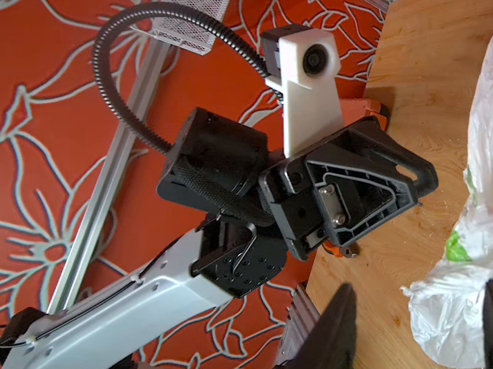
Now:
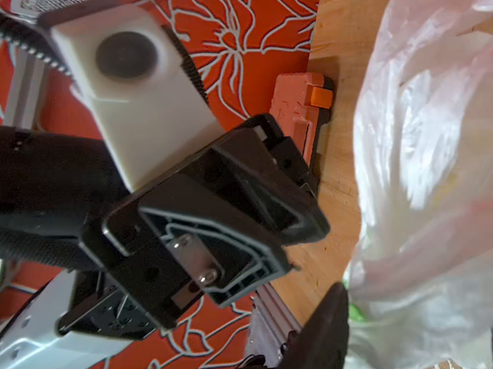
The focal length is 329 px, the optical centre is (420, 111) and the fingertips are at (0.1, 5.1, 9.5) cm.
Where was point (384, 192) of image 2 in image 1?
[490, 170]
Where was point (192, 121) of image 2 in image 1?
[331, 111]
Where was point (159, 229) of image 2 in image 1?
[315, 177]
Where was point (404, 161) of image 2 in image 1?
out of view
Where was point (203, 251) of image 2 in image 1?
[336, 202]
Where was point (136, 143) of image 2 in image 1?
[302, 119]
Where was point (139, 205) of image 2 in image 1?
[306, 159]
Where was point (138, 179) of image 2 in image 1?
[294, 147]
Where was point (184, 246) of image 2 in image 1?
[329, 193]
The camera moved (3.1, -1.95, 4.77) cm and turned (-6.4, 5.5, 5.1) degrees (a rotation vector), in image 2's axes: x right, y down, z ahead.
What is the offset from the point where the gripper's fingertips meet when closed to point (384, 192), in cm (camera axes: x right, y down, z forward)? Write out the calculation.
Match in image 1: (490, 170)
Lens distortion: small
With the camera's turn undone = (490, 170) rotated by (6.4, -5.5, -5.1) degrees = (460, 127)
Shift in x = 460 - 384 = 76 px
Pixels from centre = 460 - 420 = 40 px
Depth = (focal length * move right - pixels from centre * move ahead) / shift = (329 * 3.1 - 40 * 4.77) / 76 = (1019.9 - 190.8) / 76 = 829.1 / 76 = 10.9 cm
Right of the camera ~ -1.2 cm
Down from the camera ~ 2.5 cm
From the fingertips = (right, down, depth) - fingertips = (-1.2, 2.5, 10.9) - (0.1, 5.1, 9.5) = (-1.3, -2.6, 1.4) cm
Between the fingers? no
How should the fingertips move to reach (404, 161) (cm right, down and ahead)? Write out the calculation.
Match in image 1: out of view, so can't triangulate
Estimated depth ~ 10.6 cm
Right of the camera = (x - centre x) * depth / focal length = (404 - 420) * 10.6 / 329 = -0.5 cm
Down from the camera = (y - centre y) * depth / focal length = (161 - 111) * 10.6 / 329 = 1.6 cm
From the fingertips = (right, down, depth) - fingertips = (-0.5, 1.6, 10.6) - (0.1, 5.1, 9.5) = (-0.6, -3.5, 1.1) cm
Between the fingers? no
